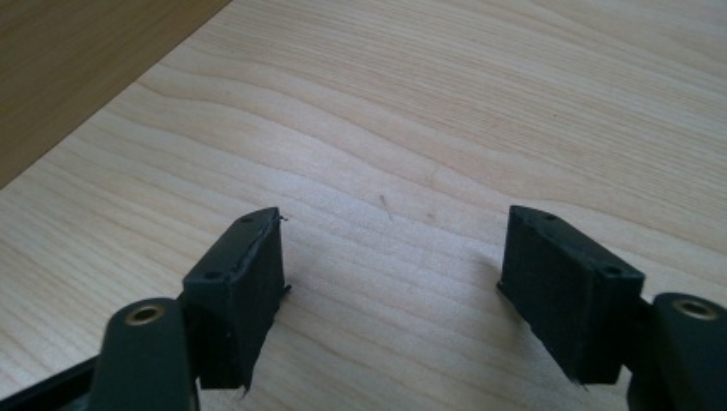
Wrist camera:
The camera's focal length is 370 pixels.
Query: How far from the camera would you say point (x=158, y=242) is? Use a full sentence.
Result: The range from the camera to point (x=158, y=242) is 11.2 centimeters.
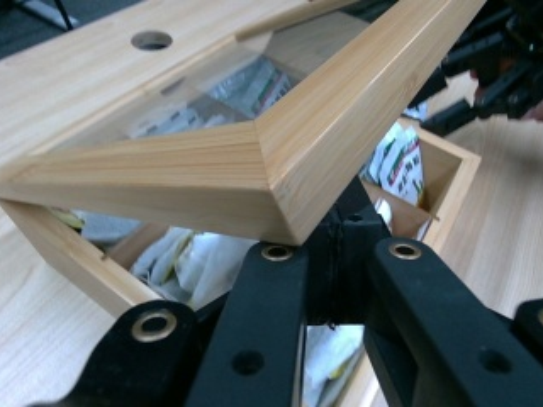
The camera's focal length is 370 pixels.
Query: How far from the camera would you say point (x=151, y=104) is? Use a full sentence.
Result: The range from the camera to point (x=151, y=104) is 27.9 centimeters.
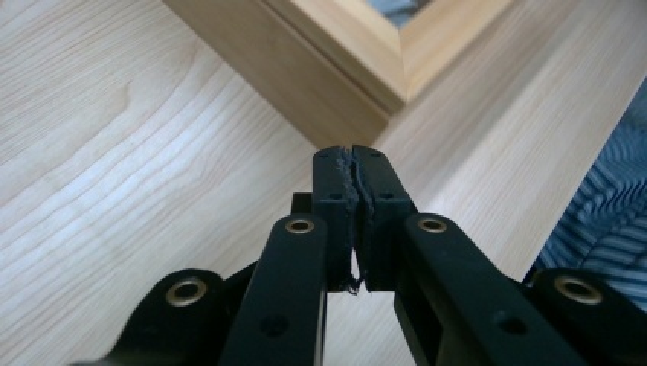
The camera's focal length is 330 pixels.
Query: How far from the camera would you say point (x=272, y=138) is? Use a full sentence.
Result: The range from the camera to point (x=272, y=138) is 20.4 centimeters.
